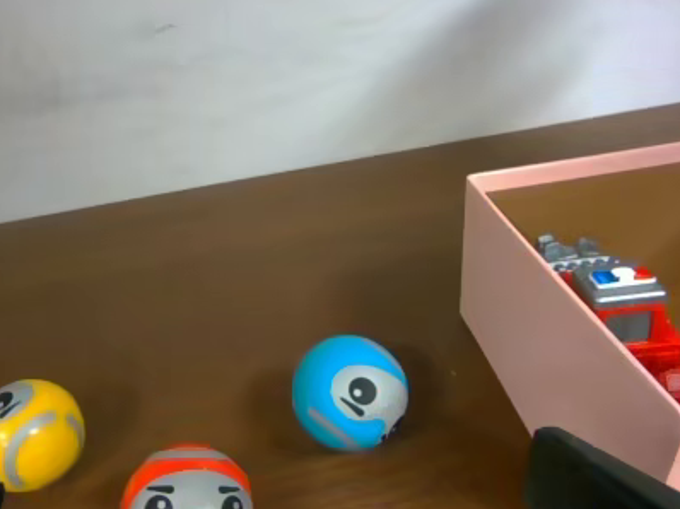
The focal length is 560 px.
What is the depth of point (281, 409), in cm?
32.8
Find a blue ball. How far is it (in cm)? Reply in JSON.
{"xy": [351, 388], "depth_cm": 26.3}
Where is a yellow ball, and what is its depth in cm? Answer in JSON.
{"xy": [28, 417], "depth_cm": 27.7}
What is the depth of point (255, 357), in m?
0.369
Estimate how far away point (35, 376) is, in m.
0.388
